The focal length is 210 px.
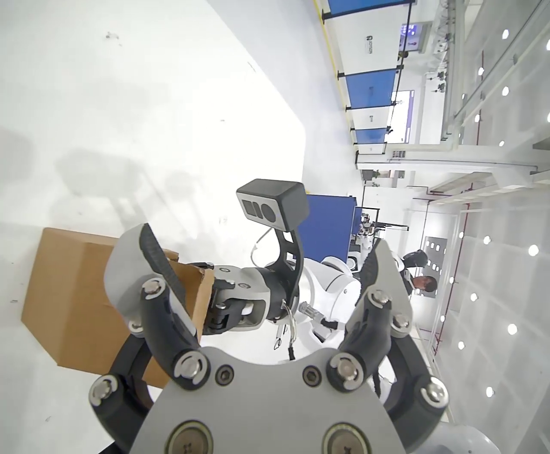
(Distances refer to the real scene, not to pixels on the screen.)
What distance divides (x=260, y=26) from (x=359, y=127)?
494.9 centimetres

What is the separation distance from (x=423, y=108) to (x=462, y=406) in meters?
8.90

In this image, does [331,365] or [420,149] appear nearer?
[331,365]

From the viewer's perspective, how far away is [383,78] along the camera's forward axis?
3644mm

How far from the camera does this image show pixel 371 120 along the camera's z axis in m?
5.06

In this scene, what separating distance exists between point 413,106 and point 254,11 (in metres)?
6.78

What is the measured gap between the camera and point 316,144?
317.0 centimetres

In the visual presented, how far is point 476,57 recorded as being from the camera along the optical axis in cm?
506.3

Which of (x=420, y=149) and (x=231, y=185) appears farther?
(x=420, y=149)

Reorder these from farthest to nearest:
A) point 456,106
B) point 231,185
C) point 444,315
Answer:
point 444,315 > point 456,106 > point 231,185

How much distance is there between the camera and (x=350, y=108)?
185.09 inches

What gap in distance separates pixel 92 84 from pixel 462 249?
9294mm

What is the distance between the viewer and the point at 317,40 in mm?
2566

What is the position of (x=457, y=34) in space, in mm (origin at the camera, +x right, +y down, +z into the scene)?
(5233, -5477, 4888)

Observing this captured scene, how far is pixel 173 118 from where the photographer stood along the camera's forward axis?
0.26m

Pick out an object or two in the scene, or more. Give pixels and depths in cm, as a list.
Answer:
- carton (73, 297): 11.3 cm

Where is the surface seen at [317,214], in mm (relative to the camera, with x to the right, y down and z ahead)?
(369, -132, 1533)

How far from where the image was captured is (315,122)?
2968 millimetres
